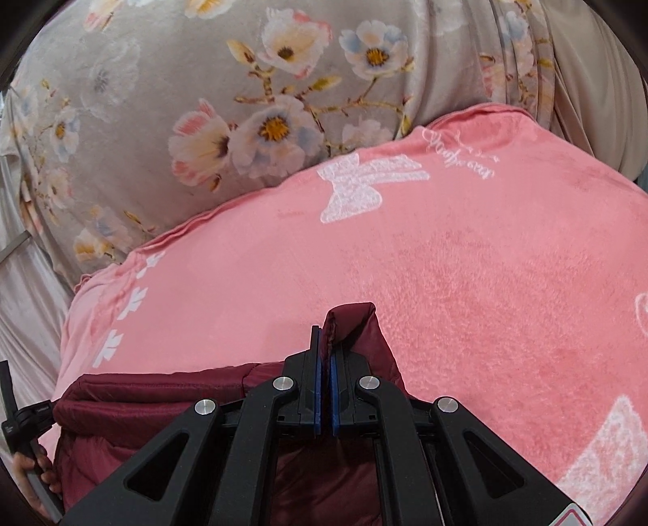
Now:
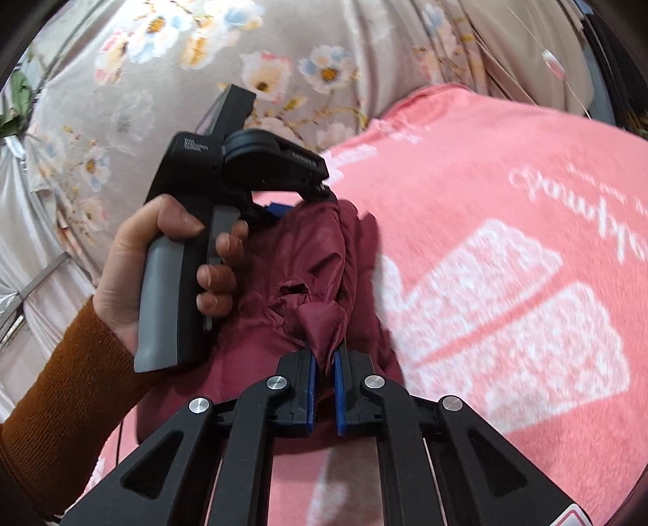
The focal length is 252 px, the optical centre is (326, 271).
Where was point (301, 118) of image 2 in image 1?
[328, 104]
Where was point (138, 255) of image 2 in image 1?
moved
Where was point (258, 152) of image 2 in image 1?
moved
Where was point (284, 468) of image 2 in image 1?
out of view
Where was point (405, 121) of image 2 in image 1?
[458, 138]
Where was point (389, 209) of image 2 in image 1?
[488, 318]
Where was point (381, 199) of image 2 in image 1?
[469, 284]
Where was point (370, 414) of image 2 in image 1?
on the gripper
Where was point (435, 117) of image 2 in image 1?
[498, 143]
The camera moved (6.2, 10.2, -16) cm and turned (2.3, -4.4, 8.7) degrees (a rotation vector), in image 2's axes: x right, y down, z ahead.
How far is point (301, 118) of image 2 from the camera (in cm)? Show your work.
In image 1: (328, 104)
Lens distortion: too large to triangulate
Depth by eye ~ 66.4 cm
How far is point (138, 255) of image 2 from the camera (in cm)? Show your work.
In image 1: it moved, so can't triangulate
Depth by eye ~ 11.7 cm
